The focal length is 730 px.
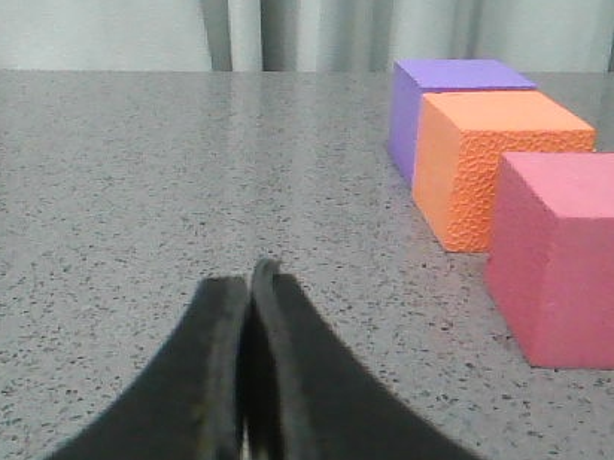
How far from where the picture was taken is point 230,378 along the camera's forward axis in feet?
0.292

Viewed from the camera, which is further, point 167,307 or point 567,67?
point 567,67

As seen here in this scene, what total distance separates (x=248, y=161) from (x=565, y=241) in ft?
0.753

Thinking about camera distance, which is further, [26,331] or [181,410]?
[26,331]

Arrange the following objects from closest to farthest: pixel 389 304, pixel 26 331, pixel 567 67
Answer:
pixel 26 331
pixel 389 304
pixel 567 67

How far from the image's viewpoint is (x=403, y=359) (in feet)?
0.895

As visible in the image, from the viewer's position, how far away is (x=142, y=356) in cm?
26.5

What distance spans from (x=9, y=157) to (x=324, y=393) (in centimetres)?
40.2

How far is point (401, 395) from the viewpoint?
10.04 inches

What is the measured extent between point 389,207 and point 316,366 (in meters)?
0.304

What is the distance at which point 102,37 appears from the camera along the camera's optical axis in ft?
2.018

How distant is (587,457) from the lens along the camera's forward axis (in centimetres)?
23.5

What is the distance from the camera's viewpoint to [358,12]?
2.170 ft

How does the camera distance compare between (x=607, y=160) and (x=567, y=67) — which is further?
(x=567, y=67)

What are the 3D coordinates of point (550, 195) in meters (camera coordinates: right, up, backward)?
(0.083, 0.012, -0.261)

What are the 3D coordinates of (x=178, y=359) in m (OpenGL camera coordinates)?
(-0.016, -0.016, -0.091)

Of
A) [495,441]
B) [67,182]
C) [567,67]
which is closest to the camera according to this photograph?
[495,441]

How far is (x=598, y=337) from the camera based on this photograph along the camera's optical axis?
0.267 metres

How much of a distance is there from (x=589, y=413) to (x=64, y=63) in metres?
0.521

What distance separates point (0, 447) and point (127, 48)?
0.460 meters

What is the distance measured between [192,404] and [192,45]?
22.79 inches

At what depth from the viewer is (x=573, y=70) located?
66.7 centimetres

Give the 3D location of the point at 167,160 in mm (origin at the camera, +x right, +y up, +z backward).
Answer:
(-85, 42, -439)
